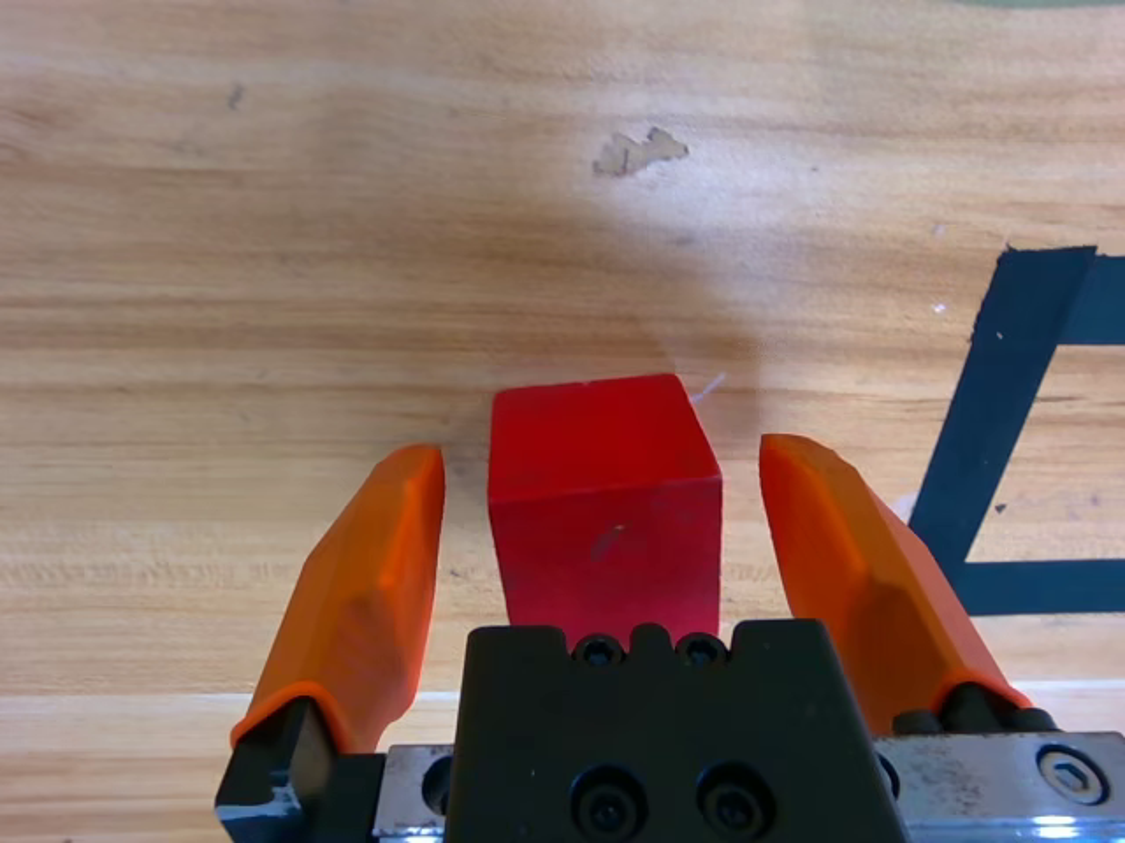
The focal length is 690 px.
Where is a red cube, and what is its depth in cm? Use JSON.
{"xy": [603, 469], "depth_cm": 11.7}
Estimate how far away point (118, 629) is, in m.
0.18
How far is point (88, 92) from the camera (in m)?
0.12
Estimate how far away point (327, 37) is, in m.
0.12
